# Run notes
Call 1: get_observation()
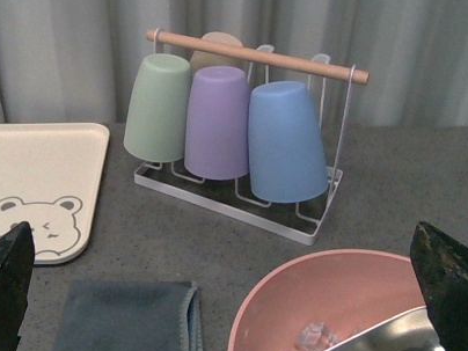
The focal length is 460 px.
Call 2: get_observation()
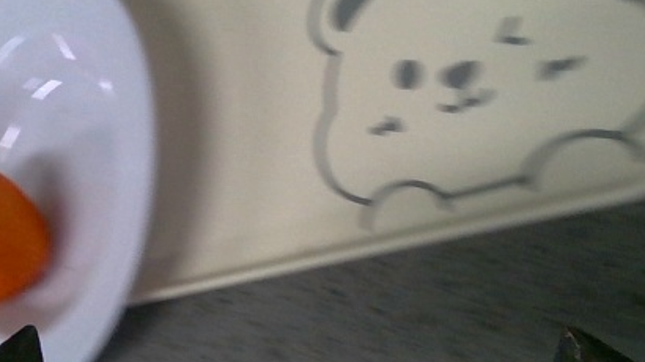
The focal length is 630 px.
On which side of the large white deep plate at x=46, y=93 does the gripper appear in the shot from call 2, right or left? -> Right.
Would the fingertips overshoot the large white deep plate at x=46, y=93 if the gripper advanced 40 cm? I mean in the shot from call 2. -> Yes.
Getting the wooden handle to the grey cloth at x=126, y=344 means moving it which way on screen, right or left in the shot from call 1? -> Left.
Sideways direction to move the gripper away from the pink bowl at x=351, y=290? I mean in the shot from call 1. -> Left.
